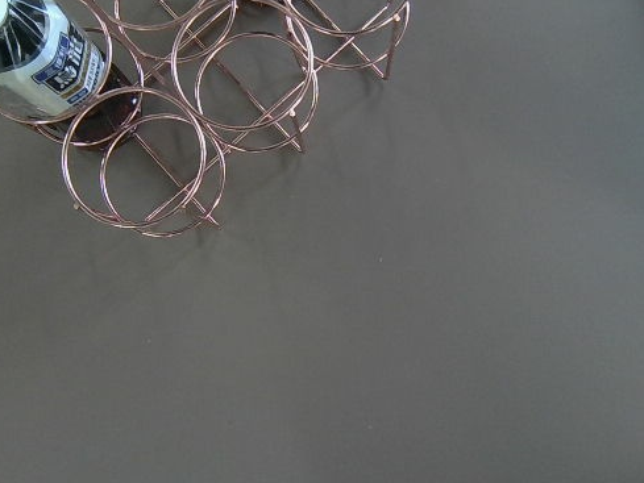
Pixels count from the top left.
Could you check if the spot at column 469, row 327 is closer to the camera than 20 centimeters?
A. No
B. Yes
A
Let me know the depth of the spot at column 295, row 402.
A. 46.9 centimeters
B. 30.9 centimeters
A
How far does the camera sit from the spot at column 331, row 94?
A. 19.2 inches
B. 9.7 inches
A
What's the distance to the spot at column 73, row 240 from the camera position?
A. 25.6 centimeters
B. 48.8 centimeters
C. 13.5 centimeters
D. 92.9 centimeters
B
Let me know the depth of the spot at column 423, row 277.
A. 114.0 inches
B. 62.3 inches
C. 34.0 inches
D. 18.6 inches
D
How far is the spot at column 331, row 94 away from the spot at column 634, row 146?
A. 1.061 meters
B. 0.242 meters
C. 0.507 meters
B
